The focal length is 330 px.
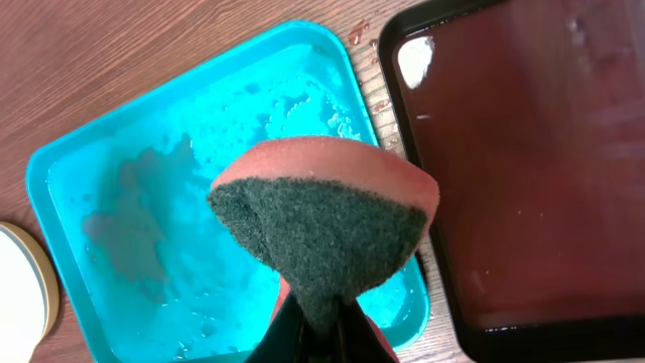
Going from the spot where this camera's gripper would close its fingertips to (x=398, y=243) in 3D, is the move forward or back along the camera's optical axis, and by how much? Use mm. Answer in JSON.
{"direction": "back", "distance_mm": 22}

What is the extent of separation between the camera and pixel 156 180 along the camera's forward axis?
352 mm

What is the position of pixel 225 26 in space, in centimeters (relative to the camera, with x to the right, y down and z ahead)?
(-8.9, -14.5, 30.8)

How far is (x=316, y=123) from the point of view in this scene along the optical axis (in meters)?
0.294

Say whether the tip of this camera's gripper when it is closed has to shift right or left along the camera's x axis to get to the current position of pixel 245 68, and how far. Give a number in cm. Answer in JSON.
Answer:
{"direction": "left", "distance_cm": 6.9}

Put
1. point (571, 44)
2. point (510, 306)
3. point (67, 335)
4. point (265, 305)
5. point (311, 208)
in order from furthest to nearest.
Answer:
1. point (67, 335)
2. point (265, 305)
3. point (510, 306)
4. point (571, 44)
5. point (311, 208)

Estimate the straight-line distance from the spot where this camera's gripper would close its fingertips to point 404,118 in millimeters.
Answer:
209

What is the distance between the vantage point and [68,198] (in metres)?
0.393

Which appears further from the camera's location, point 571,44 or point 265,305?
point 265,305

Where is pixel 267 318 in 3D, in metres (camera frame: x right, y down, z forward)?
(-0.054, 0.143, 0.337)

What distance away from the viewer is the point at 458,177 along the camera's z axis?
0.873 ft

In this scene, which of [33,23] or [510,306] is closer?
[510,306]

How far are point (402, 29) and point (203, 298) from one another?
330mm

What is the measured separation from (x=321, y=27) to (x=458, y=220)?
0.638ft

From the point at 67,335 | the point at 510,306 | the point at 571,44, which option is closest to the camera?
the point at 571,44

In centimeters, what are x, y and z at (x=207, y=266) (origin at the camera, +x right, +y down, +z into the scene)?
(-12.1, 9.3, 35.0)

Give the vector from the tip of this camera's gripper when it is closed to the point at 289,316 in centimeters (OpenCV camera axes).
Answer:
(-0.7, -0.3, -1.9)

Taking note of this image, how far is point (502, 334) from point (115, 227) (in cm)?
41.2

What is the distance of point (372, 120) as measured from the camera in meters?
0.281

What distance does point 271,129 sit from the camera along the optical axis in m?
0.306

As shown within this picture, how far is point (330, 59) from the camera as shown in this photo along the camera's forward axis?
0.925 feet

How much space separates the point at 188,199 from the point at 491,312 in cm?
30.5

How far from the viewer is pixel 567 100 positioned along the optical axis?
23.8 cm

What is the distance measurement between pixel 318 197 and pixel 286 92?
0.799 ft

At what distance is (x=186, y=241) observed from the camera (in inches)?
13.86

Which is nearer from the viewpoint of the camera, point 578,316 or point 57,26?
point 578,316

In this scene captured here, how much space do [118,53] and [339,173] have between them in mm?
377
